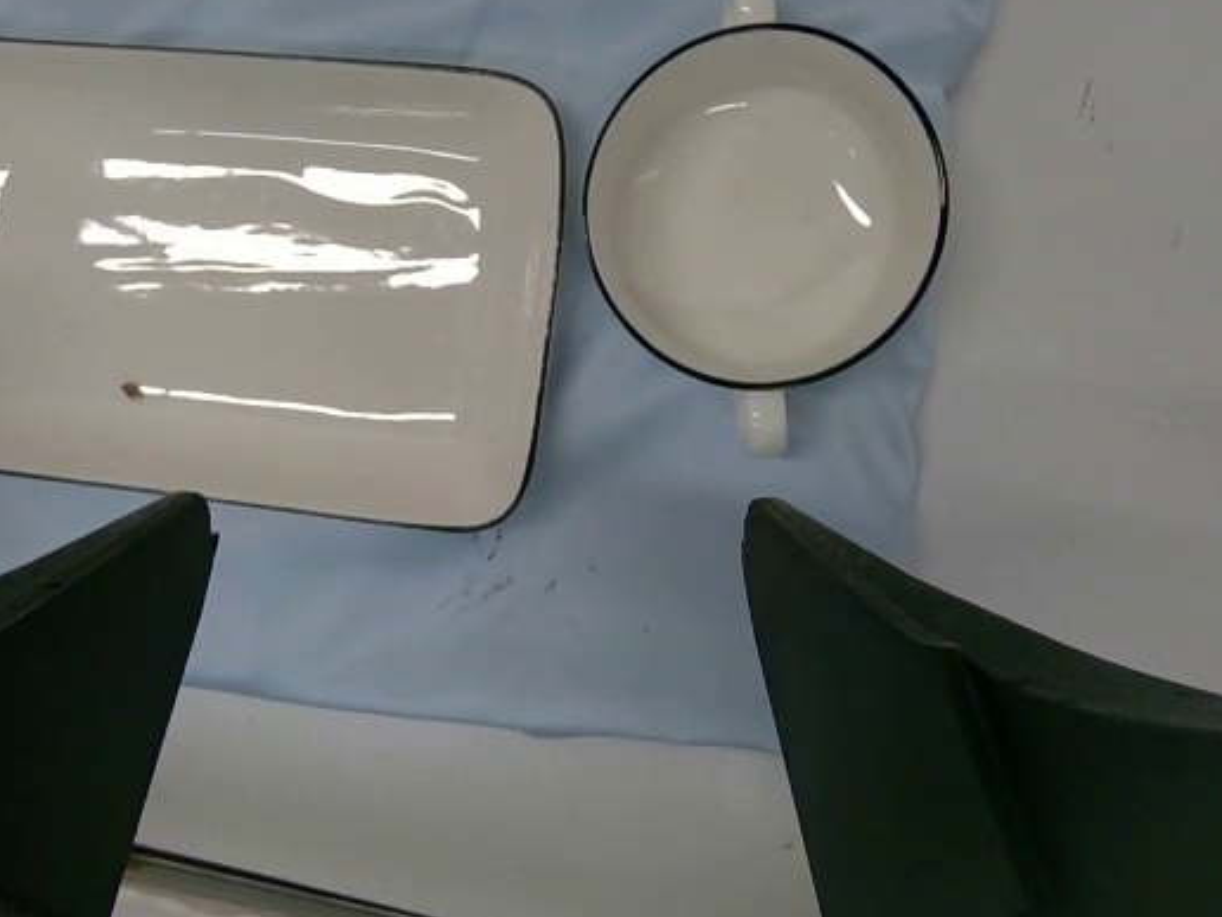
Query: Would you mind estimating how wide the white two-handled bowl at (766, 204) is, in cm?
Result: 10.5 centimetres
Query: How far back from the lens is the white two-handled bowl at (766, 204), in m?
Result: 0.311 metres
